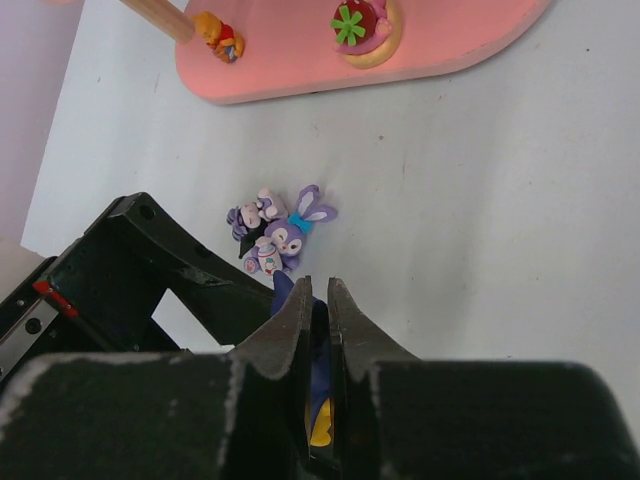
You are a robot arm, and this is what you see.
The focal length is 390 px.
(1) Relative to the camera, is the spot at pixel [405, 21] farther off than the spot at pixel [293, 344]? Format: JSON
Solution: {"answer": true}
(2) the spot at pixel [223, 105] further from lens than the spot at pixel [465, 356]
Format: JSON
Solution: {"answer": true}
(3) Guess how far the spot at pixel [454, 305] is from the lens. I need it in centimetres. Format: JSON
Solution: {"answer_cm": 28.9}
